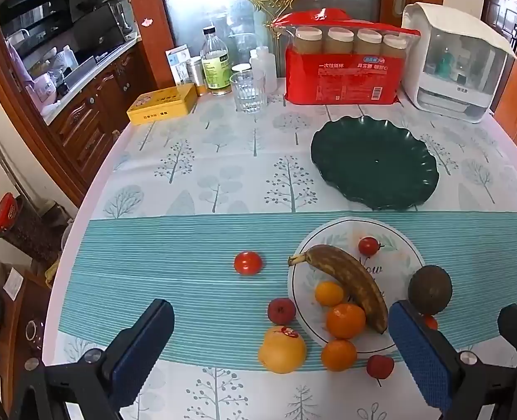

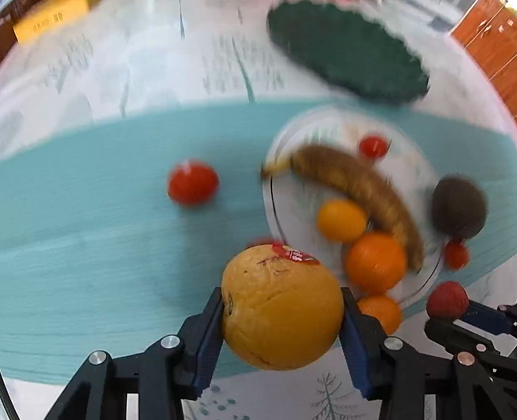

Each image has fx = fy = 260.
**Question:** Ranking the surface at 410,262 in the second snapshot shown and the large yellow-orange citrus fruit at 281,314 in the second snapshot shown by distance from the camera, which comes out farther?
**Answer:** The surface at 410,262 in the second snapshot shown

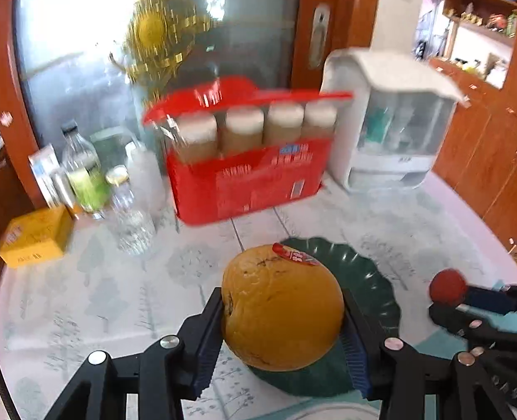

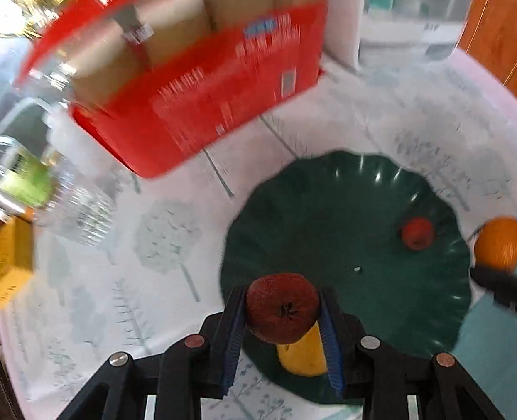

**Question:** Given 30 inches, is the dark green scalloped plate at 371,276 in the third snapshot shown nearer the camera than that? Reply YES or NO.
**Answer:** YES

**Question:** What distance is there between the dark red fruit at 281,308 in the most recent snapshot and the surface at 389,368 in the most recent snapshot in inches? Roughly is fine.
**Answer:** 2 inches

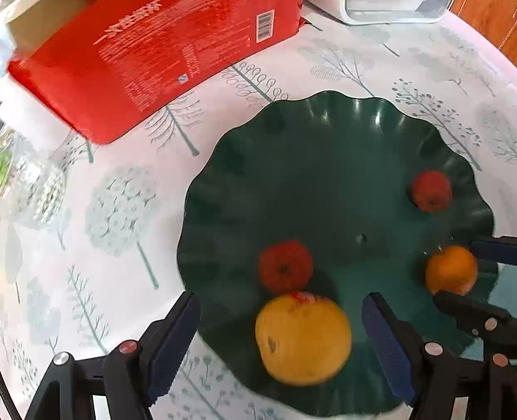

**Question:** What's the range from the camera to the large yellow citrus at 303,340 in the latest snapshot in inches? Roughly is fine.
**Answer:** 4 inches

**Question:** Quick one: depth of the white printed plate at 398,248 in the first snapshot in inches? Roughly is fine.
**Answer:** 13 inches

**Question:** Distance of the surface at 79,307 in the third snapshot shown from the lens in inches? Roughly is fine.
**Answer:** 12 inches

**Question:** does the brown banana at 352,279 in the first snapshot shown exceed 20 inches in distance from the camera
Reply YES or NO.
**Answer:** NO

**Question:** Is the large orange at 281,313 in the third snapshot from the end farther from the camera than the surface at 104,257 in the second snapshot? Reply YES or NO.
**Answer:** NO

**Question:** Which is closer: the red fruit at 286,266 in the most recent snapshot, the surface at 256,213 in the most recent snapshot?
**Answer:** The red fruit at 286,266 in the most recent snapshot

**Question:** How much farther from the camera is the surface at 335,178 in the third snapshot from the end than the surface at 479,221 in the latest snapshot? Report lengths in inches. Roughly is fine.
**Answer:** 16 inches

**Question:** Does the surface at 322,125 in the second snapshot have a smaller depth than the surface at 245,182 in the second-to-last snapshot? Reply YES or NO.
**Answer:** YES

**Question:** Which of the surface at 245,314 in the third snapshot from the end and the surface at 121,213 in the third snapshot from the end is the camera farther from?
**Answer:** The surface at 121,213 in the third snapshot from the end

